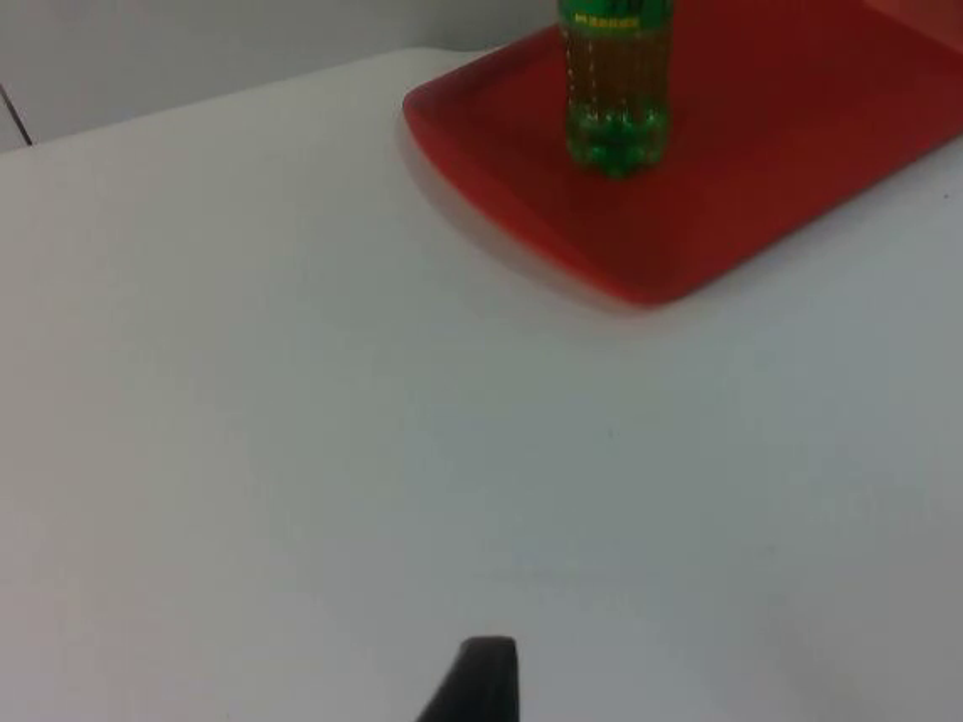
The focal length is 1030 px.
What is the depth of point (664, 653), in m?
0.428
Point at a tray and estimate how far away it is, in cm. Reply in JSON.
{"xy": [802, 100], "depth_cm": 67.5}
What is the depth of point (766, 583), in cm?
44.7
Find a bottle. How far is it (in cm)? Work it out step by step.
Pixel: (615, 37)
Endpoints: (568, 88), (665, 88)
Apparent size = 665 − 568 = 97 px
True size ≈ 5.7 cm
Distance from the camera = focal length × true size ÷ apparent size = 1030 × 5.7 ÷ 97 = 60.5 cm
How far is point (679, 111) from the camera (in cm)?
67.5
